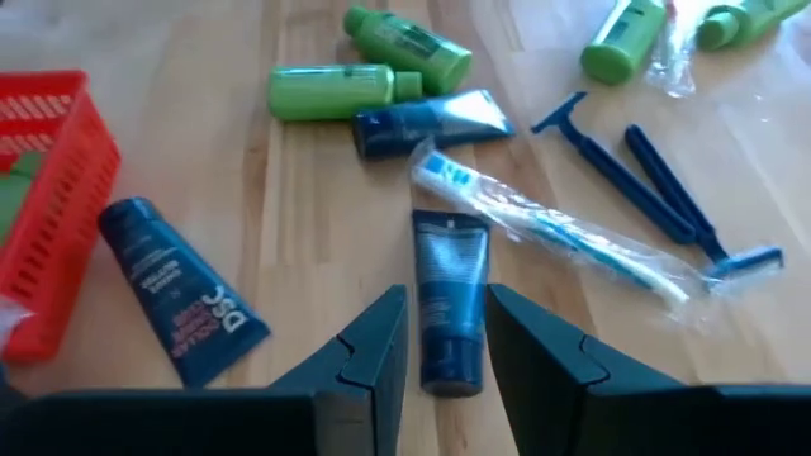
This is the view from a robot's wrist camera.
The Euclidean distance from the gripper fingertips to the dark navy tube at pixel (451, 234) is 0.120 meters.
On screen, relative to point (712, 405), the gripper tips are higher.
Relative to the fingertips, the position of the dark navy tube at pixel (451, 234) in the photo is higher.
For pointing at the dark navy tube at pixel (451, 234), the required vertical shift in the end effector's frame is down.
